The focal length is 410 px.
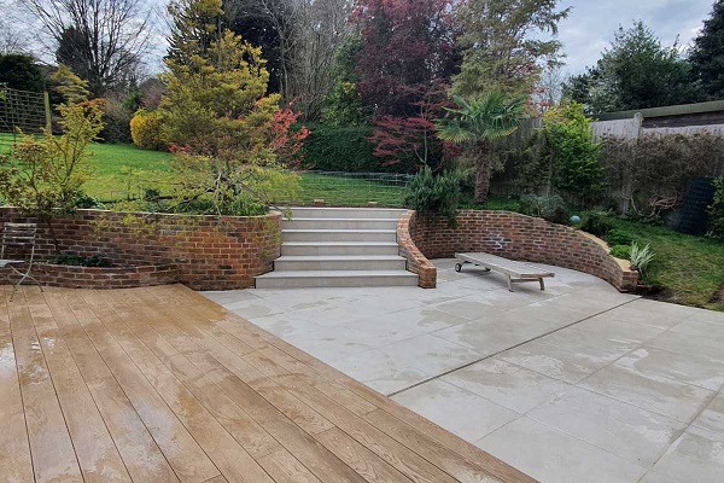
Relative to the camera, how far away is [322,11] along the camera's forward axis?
15258 millimetres

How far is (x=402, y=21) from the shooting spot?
11094 mm

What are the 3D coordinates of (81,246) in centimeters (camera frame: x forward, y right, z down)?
(519, -352, 7)

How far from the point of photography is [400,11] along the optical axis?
1093 cm

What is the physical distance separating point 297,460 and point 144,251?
162 inches

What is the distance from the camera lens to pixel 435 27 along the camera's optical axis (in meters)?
11.1

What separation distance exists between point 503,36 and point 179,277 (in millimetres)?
8611

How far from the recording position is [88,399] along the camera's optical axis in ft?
8.07

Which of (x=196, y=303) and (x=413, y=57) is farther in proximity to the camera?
(x=413, y=57)

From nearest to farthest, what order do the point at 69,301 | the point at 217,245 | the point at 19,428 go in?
1. the point at 19,428
2. the point at 69,301
3. the point at 217,245

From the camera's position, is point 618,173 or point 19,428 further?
point 618,173

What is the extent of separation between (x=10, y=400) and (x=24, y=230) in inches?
131

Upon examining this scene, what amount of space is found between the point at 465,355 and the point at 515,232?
16.4 ft

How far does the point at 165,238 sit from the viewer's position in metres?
5.19

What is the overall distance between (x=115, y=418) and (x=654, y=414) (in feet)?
10.6

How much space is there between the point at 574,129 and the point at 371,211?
14.2 feet

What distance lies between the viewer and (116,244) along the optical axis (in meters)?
5.21

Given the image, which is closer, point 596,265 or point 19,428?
point 19,428

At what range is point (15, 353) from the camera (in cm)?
301

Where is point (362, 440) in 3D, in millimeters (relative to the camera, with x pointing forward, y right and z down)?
(2205, 3, 1057)

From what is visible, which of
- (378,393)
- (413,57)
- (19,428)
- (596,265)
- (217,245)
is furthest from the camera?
(413,57)

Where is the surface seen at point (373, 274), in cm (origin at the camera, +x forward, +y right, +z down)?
(582, 16, 47)

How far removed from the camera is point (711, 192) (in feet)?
22.7
